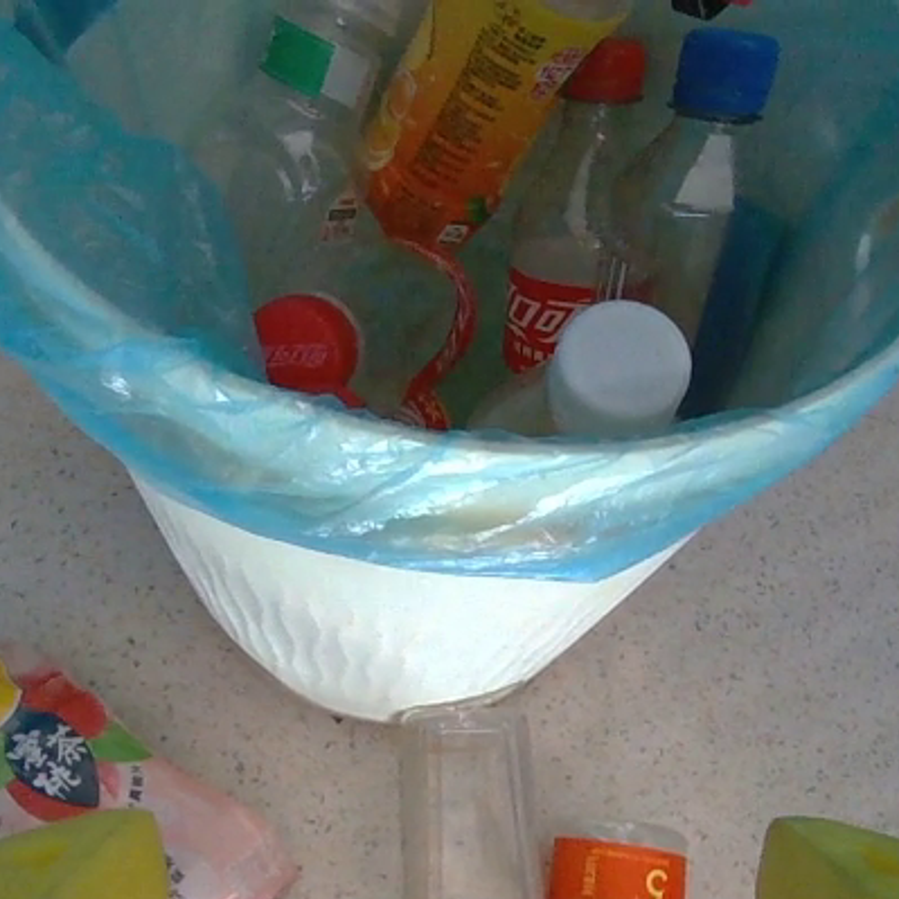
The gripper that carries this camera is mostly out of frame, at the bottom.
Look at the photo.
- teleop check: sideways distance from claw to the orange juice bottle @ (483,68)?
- 0.6 cm to the right
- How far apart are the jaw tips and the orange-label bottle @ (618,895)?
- 29.5 cm
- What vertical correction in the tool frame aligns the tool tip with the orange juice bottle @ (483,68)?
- 8.1 cm up
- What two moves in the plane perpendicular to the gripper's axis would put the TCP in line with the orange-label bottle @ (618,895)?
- 6.6 cm to the right; 21.9 cm down
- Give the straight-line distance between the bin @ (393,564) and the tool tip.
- 10.2 cm
